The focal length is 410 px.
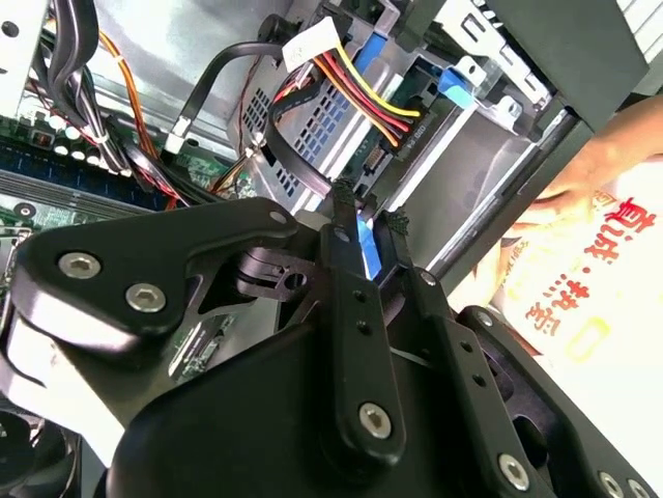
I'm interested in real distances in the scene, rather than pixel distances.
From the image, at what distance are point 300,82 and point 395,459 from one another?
0.650 feet

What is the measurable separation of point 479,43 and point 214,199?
167 millimetres

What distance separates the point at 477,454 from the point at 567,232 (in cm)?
64.7

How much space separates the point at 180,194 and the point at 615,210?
0.598m

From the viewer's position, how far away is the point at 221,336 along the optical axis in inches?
16.56

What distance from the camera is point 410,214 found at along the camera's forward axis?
0.910 feet

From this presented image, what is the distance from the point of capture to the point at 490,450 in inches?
2.59

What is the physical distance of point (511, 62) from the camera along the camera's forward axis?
16.2cm

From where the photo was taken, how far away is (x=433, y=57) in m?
0.168

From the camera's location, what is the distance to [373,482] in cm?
6.1

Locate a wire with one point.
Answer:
(301, 171)

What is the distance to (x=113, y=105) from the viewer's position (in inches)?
10.31

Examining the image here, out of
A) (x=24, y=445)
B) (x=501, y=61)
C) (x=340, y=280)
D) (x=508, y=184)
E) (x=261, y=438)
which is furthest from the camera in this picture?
(x=24, y=445)

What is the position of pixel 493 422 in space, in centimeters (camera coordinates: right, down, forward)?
(2.9, 3.1, 7.2)

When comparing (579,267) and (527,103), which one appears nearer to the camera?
(527,103)

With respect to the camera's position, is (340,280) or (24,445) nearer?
(340,280)

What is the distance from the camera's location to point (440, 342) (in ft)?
0.308

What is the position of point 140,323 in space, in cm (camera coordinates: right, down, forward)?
(-3.0, 1.2, 6.5)
